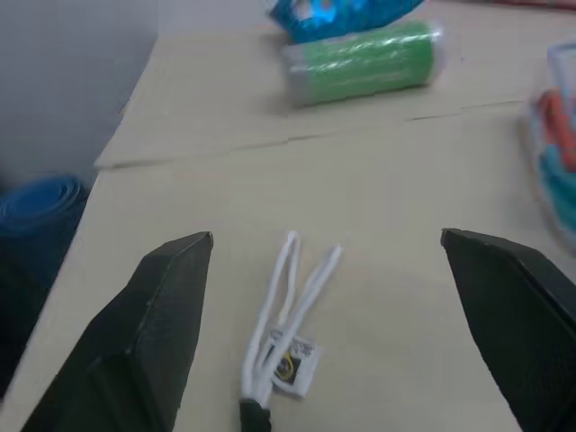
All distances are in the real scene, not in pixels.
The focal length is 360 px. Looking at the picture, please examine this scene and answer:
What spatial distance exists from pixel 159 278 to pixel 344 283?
0.427ft

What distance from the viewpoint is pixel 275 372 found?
0.509ft

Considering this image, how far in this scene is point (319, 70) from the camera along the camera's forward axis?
318 mm

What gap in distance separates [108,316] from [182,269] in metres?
0.019

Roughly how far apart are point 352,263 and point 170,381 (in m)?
0.139

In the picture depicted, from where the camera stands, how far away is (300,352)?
160 mm

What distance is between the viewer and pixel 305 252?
203 mm

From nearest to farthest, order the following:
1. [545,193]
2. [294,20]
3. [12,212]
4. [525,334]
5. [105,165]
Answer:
[525,334] < [545,193] < [105,165] < [294,20] < [12,212]

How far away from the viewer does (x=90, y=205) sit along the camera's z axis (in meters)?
0.266

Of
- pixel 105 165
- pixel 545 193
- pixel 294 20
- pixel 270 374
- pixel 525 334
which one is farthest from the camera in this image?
pixel 294 20

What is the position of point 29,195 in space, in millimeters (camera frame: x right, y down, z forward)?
(-598, -49, 811)

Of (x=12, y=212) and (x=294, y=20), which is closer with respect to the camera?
(x=294, y=20)

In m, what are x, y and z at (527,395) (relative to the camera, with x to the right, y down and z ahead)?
(0.045, 0.034, 0.066)

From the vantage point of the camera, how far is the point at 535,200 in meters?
0.215

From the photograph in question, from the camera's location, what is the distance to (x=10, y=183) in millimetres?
882

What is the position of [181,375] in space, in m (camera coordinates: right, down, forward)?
(-0.022, 0.033, 0.072)

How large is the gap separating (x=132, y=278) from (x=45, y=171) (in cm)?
99.9

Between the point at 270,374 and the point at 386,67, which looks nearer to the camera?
the point at 270,374

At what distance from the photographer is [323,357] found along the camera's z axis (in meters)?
0.158

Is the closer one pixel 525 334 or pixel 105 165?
pixel 525 334

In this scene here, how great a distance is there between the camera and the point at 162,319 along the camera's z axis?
0.066 m
